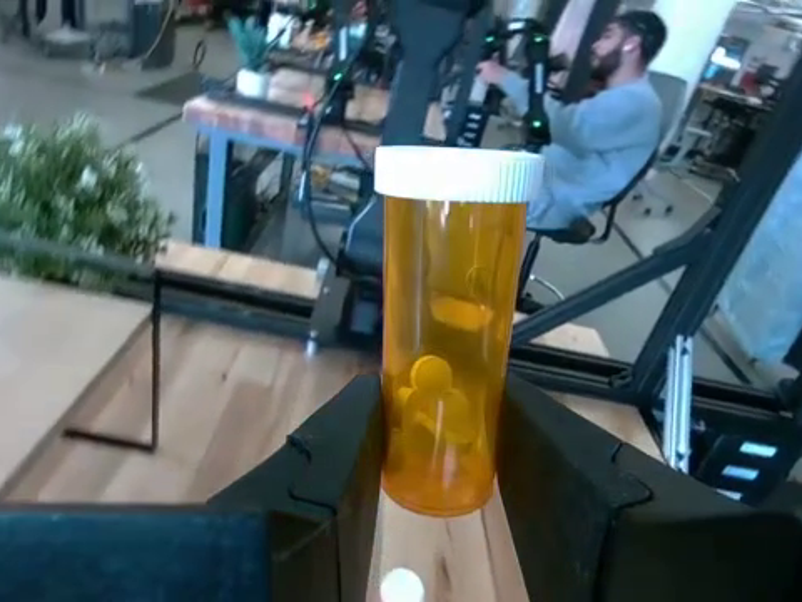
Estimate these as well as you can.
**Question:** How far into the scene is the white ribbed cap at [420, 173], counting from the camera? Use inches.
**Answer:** 3.3 inches

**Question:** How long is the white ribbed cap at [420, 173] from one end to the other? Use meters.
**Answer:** 0.027 meters

